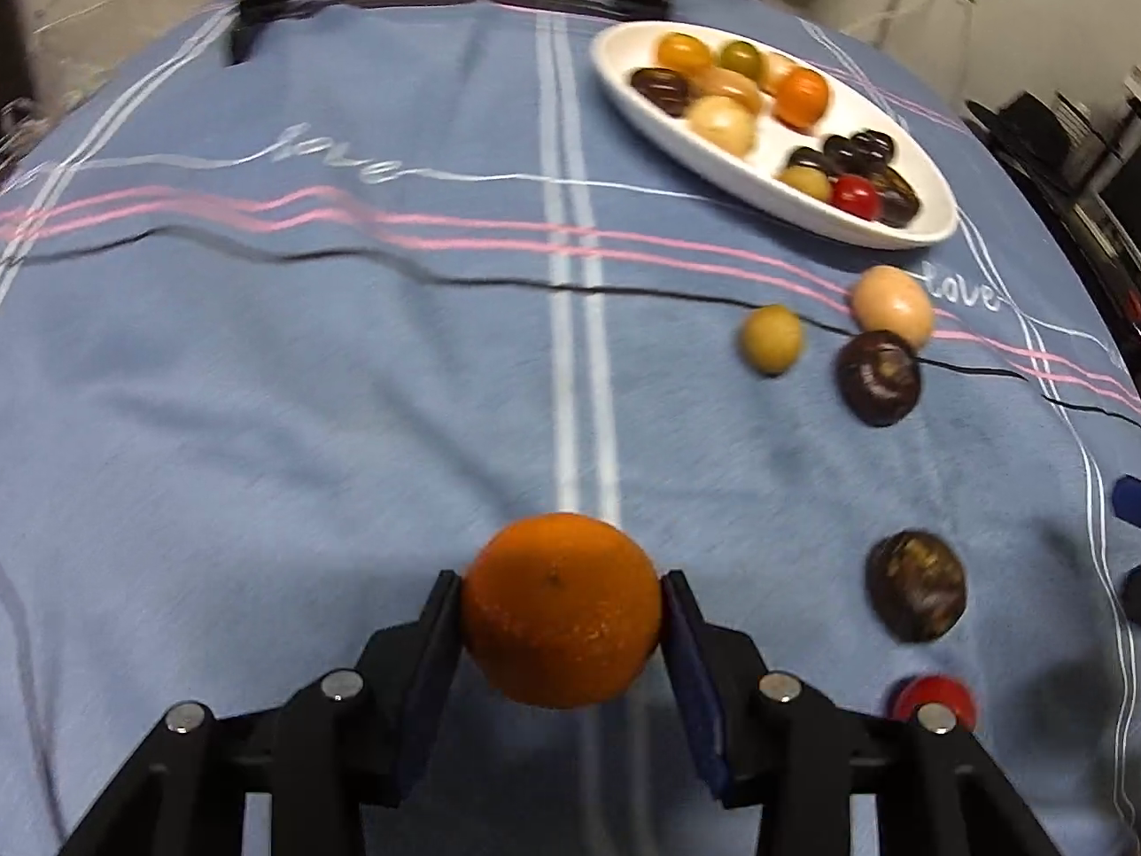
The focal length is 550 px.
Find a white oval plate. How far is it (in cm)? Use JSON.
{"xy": [625, 47], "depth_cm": 28.9}
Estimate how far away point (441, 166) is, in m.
0.233
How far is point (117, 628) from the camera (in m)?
0.117
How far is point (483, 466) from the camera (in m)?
0.169
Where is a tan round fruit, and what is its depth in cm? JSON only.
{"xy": [772, 335], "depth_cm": 19.3}
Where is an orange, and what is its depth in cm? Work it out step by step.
Position in the image: (561, 599)
Opposite edges: (461, 610), (661, 610)
Size in the image = 661 - 461 = 200 px
Actual size: about 4.1 cm
Depth = focal length * actual size / size in the image = 550 * 4.1 / 200 = 11.3 cm
